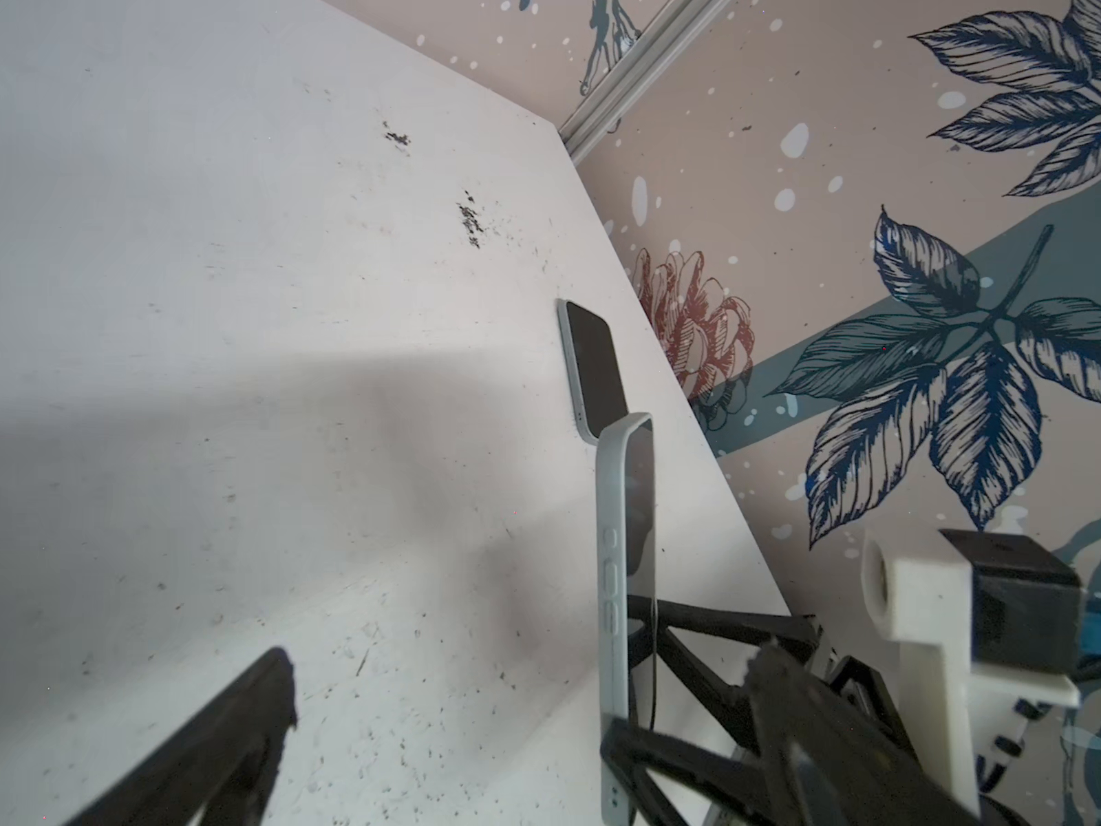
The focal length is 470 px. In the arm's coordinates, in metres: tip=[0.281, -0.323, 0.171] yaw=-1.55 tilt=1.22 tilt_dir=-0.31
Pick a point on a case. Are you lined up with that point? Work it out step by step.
Case: at (611, 571)
Where the gripper would land, going straight down: (260, 723)
Offset right in the image ≈ 0.067 m
Offset up in the image ≈ 0.038 m
Image right, in the arm's axes = (cos(yaw), sin(yaw)) = (cos(-1.55), sin(-1.55)) = (0.021, -1.000)
Image up, in the arm's axes = (-sin(yaw), cos(yaw)) = (1.000, 0.021)
Move = offset right · image right + offset up · image up = 0.067 · (0.021, -1.000) + 0.038 · (1.000, 0.021) = (0.039, -0.066) m
New position = tip + move = (0.281, -0.323) + (0.039, -0.066) = (0.320, -0.389) m
Distance to move = √(0.039² + (-0.066)²) = 0.077 m
Lined up (within 0.02 m)? 0.077 ≥ 0.02, so no
